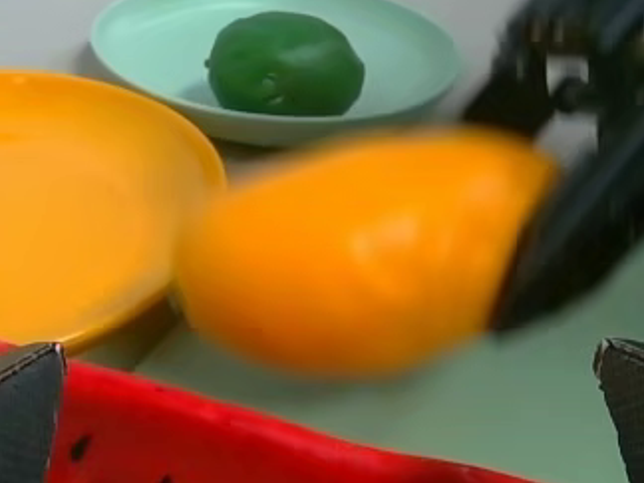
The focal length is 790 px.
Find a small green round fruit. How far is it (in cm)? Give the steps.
Location: (277, 62)
Edge pixels: (209, 59), (364, 68)
Size in the image = √((364 − 209)² + (68 − 59)²) = 155 px
True size ≈ 7.3 cm
Distance from the camera = focal length × true size / size in the image = 790 × 7.3 / 155 = 37.2 cm
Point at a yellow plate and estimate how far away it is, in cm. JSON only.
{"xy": [8, 205], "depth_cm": 31.0}
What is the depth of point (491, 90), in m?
0.230
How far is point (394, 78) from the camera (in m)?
0.413
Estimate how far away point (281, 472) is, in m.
0.121
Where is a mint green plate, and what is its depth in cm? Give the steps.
Location: (154, 38)
Edge pixels: (100, 61), (460, 61)
Size in the image = 460 − 100 = 360 px
True size ≈ 18.3 cm
Distance from the camera = focal length × true size / size in the image = 790 × 18.3 / 360 = 40.2 cm
